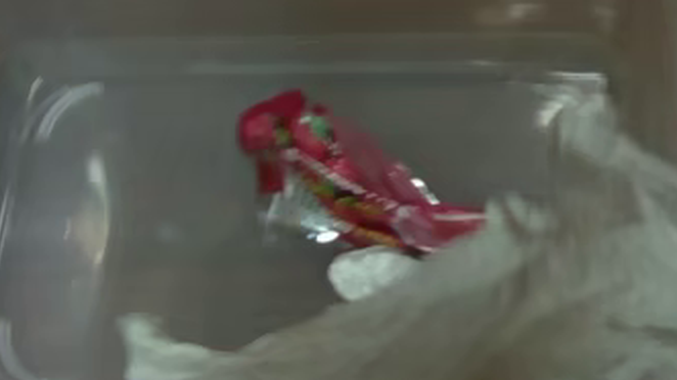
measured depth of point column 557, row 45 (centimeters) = 28.0
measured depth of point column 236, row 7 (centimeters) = 29.0
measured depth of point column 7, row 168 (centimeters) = 35.7
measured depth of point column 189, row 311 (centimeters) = 32.0
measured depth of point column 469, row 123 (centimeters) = 30.2
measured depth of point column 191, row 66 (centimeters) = 35.1
